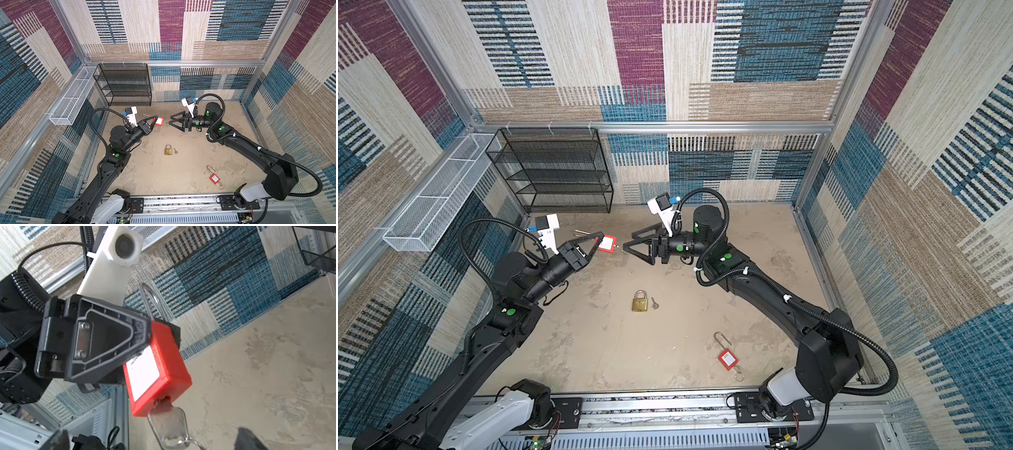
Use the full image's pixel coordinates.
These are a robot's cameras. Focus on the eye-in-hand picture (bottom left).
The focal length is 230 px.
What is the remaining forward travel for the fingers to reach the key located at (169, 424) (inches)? Along where the gripper points, the separation between its tips and the key located at (169, 424) is 1.0 inches.
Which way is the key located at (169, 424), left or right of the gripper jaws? With the gripper as reference, the key located at (169, 424) sits to the right.
